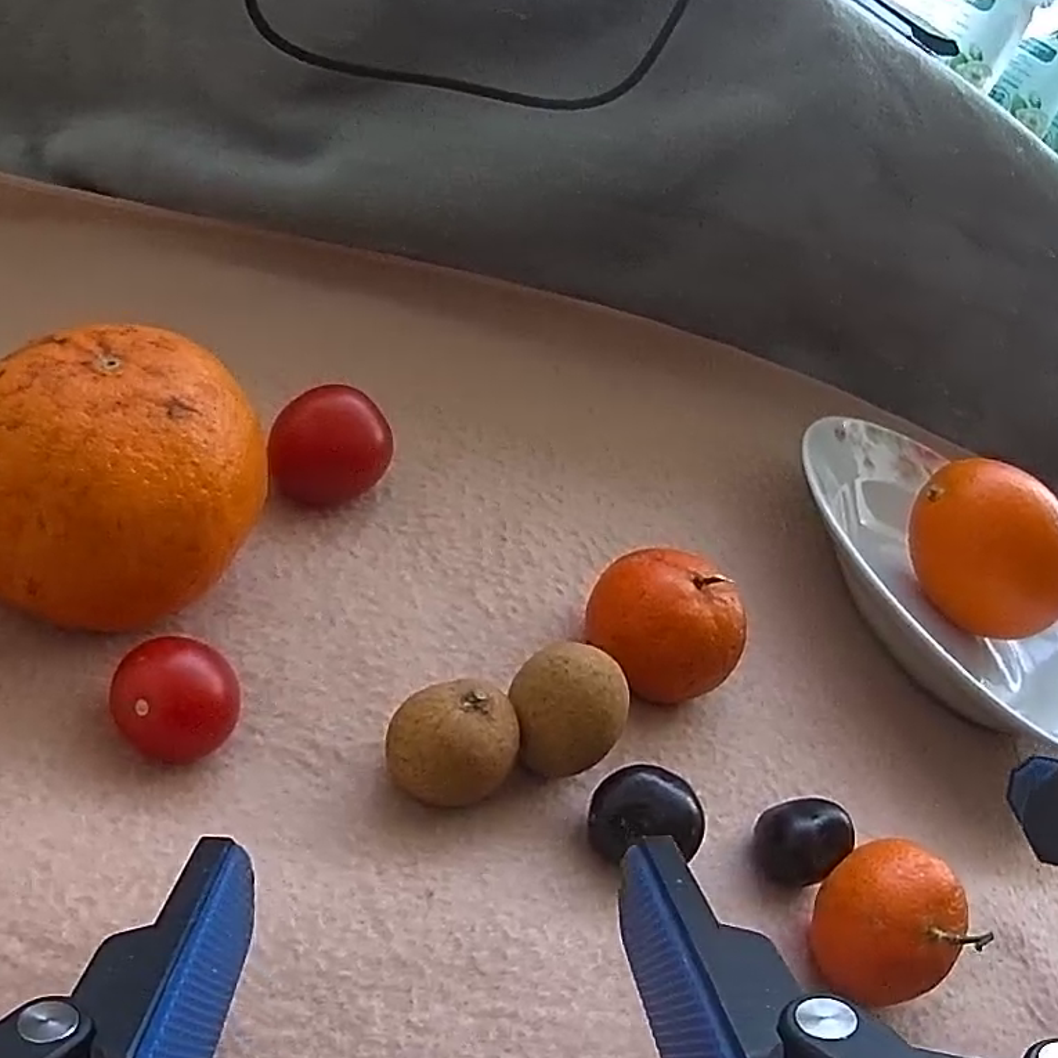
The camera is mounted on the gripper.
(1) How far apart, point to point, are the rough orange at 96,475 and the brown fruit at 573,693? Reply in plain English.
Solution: Straight line: 10.2 cm.
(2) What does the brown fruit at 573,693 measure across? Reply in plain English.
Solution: I'd estimate 2.4 cm.
